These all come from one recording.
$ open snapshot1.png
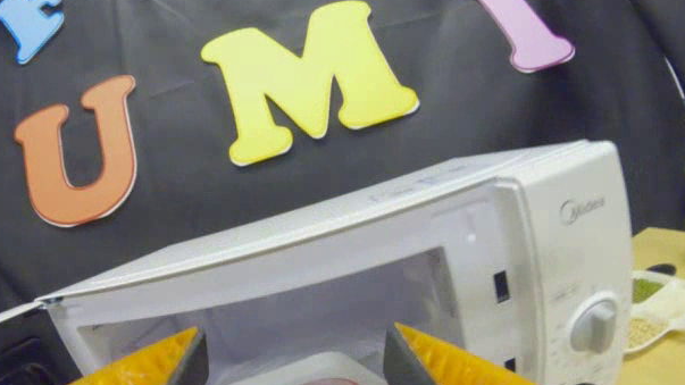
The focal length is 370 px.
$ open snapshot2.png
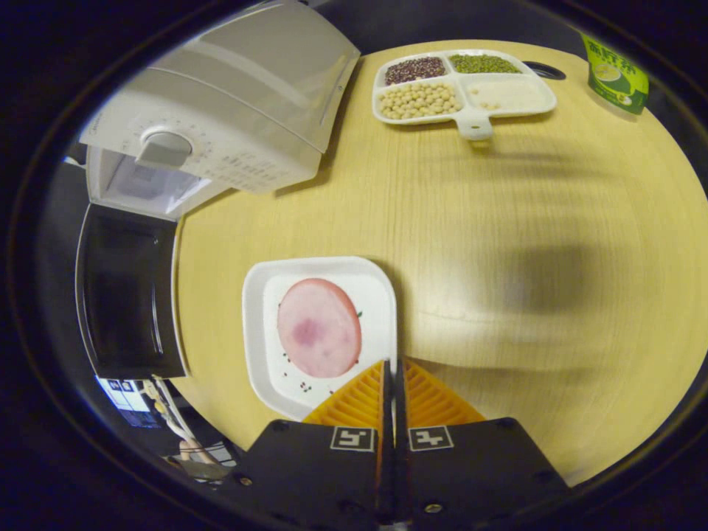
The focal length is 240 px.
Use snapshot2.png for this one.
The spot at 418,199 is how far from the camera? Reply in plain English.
Estimated at 16.2cm.
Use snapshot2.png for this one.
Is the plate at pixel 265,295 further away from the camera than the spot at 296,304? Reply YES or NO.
YES
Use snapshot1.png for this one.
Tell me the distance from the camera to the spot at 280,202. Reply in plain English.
Approximately 47.5cm.
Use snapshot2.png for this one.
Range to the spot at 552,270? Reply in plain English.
The spot at 552,270 sits about 11.1cm away.
